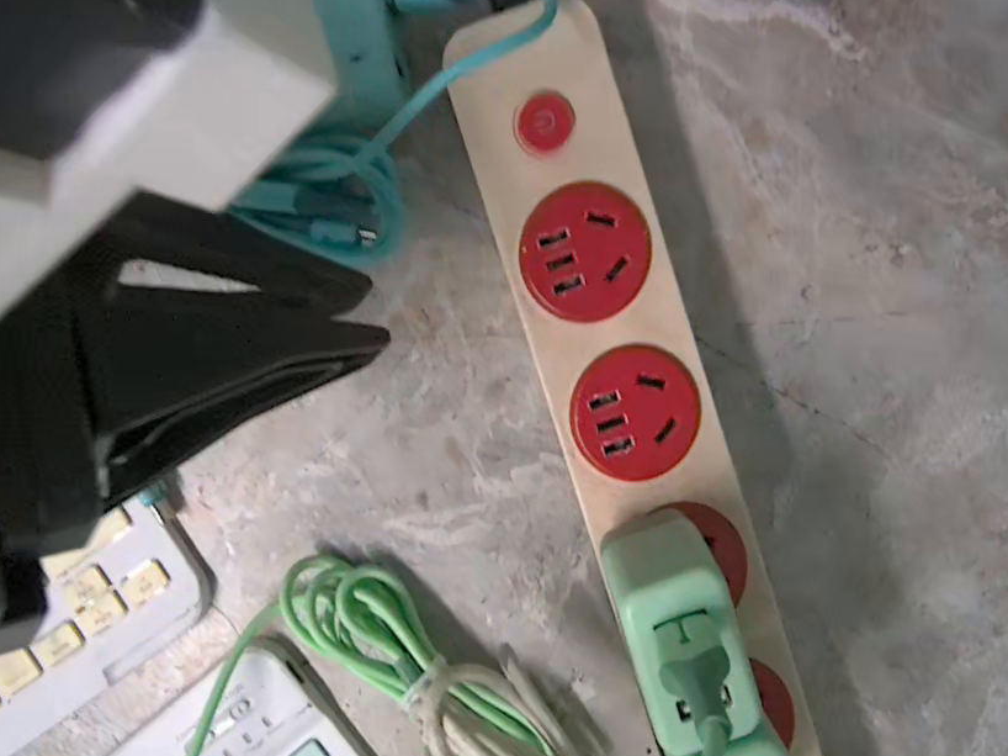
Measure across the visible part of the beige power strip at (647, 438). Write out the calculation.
Physical span ~ 4.5 cm
Edges: (568, 464), (717, 417)
Span in the image = sqrt((717 - 568)**2 + (464 - 417)**2) = 156 px
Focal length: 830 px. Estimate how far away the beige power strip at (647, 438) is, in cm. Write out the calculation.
Depth = focal length * physical span / span in the image = 830 * 4.5 / 156 = 23.9 cm
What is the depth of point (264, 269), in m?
0.180
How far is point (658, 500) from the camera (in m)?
0.241
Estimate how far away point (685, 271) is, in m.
0.268
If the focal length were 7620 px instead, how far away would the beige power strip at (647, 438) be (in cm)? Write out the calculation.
Depth = focal length * physical span / span in the image = 7620 * 4.5 / 156 = 219.8 cm
